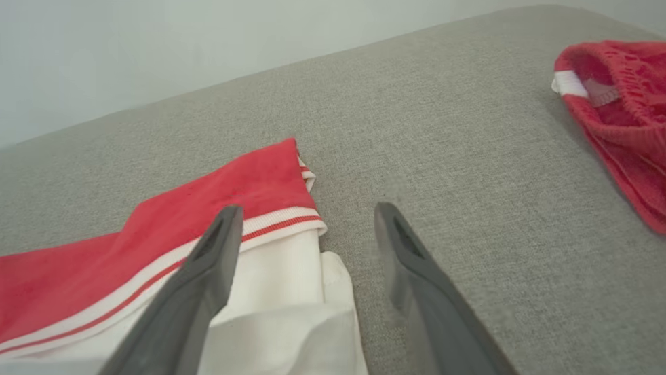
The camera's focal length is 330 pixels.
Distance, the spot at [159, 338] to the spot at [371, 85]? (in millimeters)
253 mm
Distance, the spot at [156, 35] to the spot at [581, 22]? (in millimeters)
548 mm
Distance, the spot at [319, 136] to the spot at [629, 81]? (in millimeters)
170 mm
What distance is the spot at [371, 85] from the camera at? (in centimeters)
27.9 cm
